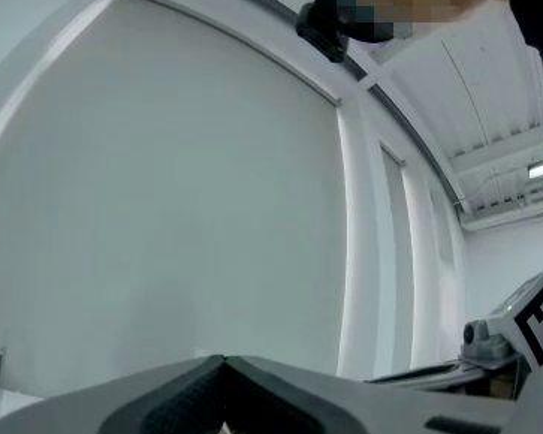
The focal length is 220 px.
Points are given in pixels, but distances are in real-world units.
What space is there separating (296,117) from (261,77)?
30.1 cm

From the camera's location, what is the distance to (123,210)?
589mm

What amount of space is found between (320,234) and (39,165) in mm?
1149

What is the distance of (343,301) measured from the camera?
1.095 metres

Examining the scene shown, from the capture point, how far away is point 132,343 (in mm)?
492

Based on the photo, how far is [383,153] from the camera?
1.964 meters

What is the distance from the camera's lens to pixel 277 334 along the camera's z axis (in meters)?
0.801

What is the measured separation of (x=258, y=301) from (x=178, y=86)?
933 millimetres

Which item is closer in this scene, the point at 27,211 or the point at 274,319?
the point at 27,211

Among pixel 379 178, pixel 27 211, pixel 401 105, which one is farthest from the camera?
pixel 401 105

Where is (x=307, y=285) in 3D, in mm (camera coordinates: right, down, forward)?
(163, 293, 965)

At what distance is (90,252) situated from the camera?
1.628 ft

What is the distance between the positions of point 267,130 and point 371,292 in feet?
3.061

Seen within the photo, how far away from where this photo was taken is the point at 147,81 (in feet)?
2.507

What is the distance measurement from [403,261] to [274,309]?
1304mm

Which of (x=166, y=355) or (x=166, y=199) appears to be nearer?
(x=166, y=355)

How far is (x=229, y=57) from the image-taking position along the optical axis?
1.103 meters

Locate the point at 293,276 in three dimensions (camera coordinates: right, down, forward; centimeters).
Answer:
(9.8, 24.5, 93.0)

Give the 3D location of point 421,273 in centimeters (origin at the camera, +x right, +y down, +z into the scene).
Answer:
(128.4, 43.3, 177.0)

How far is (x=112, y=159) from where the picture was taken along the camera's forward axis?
1.994 ft

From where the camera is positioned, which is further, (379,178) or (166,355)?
(379,178)

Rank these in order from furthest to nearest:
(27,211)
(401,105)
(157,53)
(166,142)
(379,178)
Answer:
(401,105) > (379,178) > (157,53) > (166,142) > (27,211)

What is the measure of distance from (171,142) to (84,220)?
0.406 m
